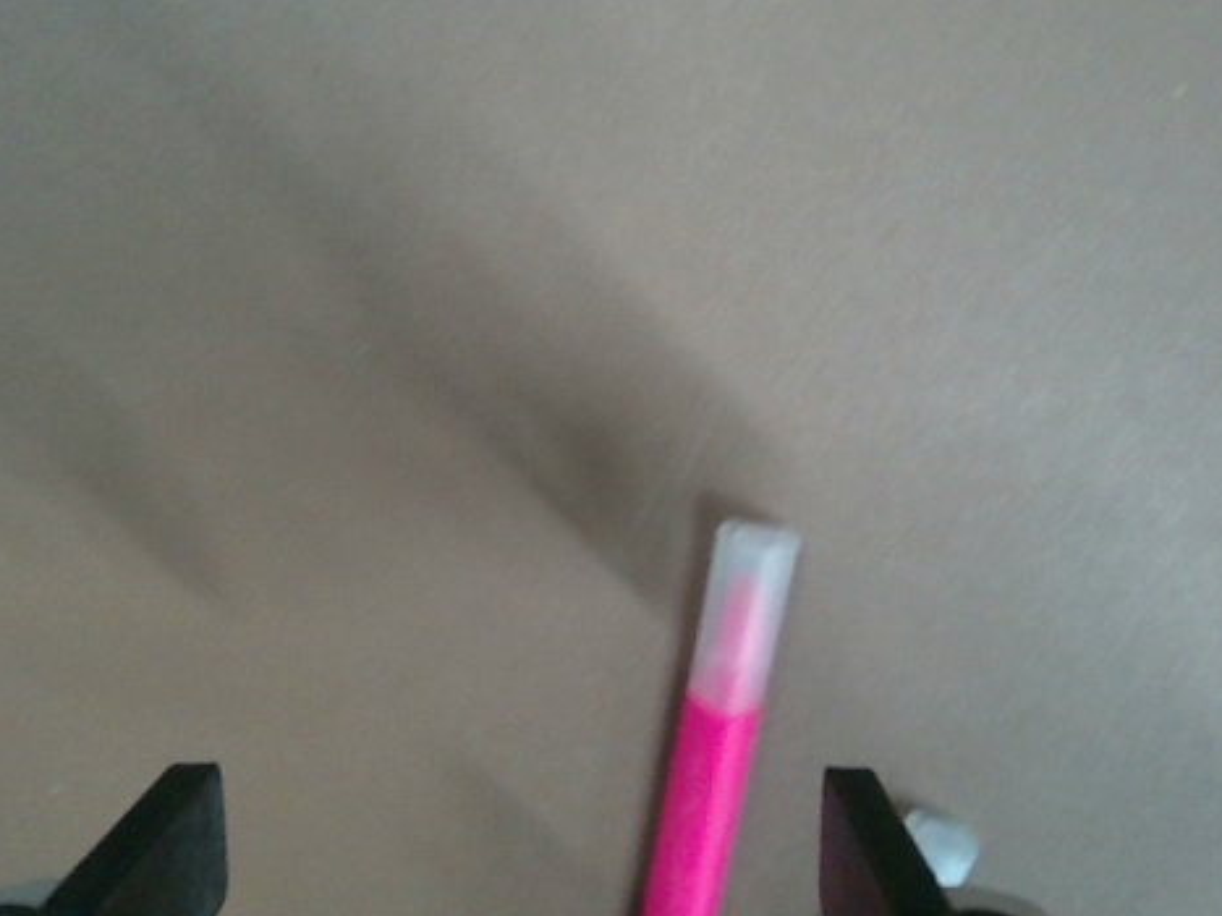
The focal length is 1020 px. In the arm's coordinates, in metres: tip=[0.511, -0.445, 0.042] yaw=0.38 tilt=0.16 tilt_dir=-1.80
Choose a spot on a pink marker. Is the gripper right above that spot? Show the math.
Pink marker: pixel (752, 566)
Spot straight below the gripper: (559, 694)
Offset right in the picture: about 0.039 m
Offset up in the picture: about 0.032 m
Picture right, in the arm's axes = (cos(yaw), sin(yaw)) = (cos(0.38), sin(0.38)) = (0.929, 0.371)
Picture up, in the arm's axes = (-sin(yaw), cos(yaw)) = (-0.371, 0.929)
Move = offset right * picture right + offset up * picture up = 0.039 * (0.929, 0.371) + 0.032 * (-0.371, 0.929) = (0.024, 0.044) m
Goal = tip + move = (0.511, -0.445) + (0.024, 0.044) = (0.535, -0.401) m
Distance to move = sqrt(0.024^2 + 0.044^2) = 0.050 m
Lined up (within 0.02 m)? 0.050 >= 0.02, so no
